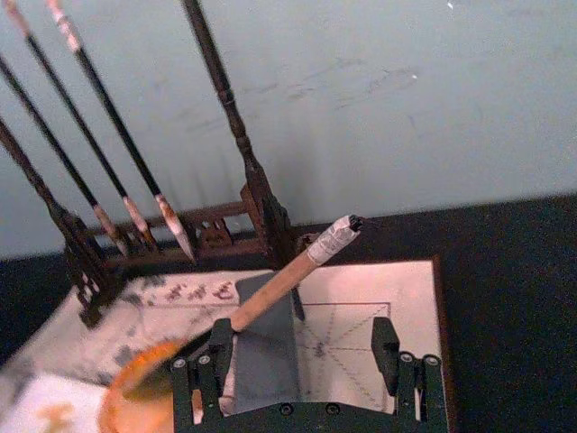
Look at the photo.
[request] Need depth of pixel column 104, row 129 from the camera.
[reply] roughly 0.484 m
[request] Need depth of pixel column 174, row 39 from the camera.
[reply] roughly 0.387 m
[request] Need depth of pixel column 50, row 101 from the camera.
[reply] roughly 0.482 m
